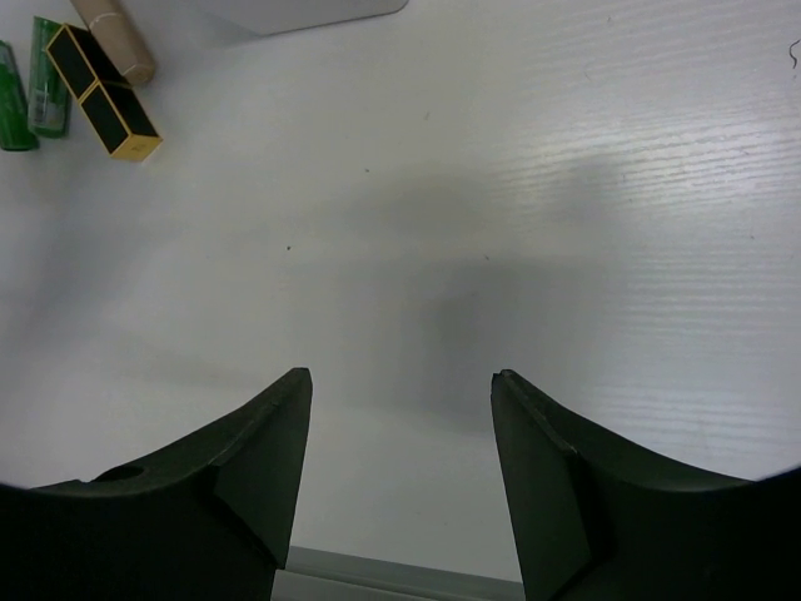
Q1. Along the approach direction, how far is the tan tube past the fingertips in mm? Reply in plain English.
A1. The along-axis distance from the fingertips to the tan tube works out to 212 millimeters.

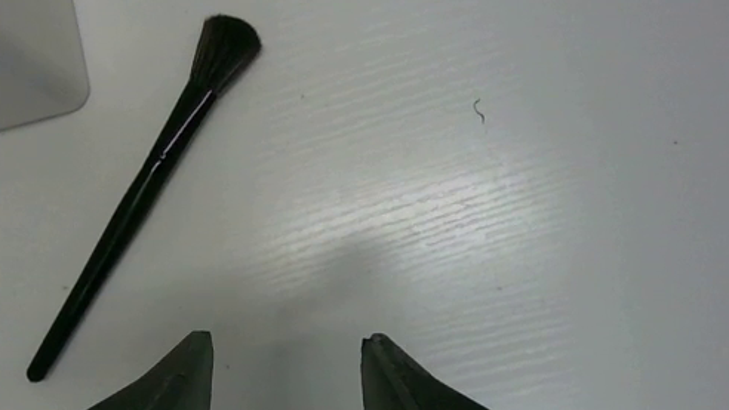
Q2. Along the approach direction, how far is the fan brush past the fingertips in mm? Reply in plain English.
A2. The along-axis distance from the fingertips to the fan brush works out to 137 millimeters.

